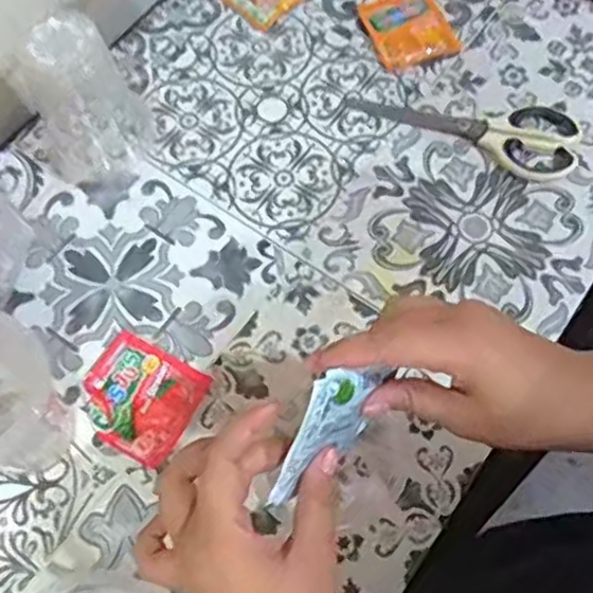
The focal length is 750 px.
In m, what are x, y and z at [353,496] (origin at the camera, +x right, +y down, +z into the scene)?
(0.039, 0.134, 0.505)

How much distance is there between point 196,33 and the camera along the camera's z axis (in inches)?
26.70

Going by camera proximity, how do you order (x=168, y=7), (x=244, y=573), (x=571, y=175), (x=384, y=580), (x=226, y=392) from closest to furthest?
(x=244, y=573), (x=384, y=580), (x=226, y=392), (x=571, y=175), (x=168, y=7)

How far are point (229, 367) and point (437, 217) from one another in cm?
20.3

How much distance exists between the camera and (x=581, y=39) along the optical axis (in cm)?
66.4

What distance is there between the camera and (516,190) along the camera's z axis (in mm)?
601

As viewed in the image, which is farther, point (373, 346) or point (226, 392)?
point (226, 392)

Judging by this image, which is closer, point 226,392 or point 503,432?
point 503,432

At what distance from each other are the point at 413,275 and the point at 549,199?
13.5cm

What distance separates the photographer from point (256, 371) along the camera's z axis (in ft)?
1.787

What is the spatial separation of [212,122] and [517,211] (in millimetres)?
265

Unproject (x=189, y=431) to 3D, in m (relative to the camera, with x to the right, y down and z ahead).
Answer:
(-0.075, 0.095, 0.532)

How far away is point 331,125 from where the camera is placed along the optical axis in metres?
0.632

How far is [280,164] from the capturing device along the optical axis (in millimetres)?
618

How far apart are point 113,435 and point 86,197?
199mm

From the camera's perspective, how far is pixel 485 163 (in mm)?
610

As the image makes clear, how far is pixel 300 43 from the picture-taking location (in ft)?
2.188

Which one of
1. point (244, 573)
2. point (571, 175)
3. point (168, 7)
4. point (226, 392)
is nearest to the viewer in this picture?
point (244, 573)

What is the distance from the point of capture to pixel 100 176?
61.9 cm

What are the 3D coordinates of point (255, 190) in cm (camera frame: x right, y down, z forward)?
(-3.3, -8.7, 61.0)

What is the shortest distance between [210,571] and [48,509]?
226 mm

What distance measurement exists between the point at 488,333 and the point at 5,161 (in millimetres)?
456

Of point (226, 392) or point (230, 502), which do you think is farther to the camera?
point (226, 392)
